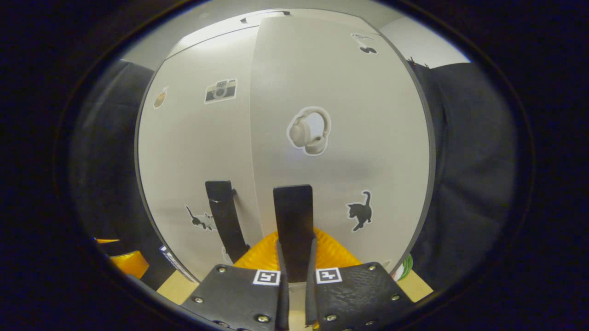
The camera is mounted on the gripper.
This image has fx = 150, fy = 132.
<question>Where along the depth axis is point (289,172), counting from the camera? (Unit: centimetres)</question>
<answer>14</answer>
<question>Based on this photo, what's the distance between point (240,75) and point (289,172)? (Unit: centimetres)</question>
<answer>13</answer>
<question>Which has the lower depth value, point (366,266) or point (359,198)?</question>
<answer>point (366,266)</answer>
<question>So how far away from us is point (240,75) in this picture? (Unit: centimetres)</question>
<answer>12</answer>
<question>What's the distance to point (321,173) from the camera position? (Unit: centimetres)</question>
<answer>14</answer>
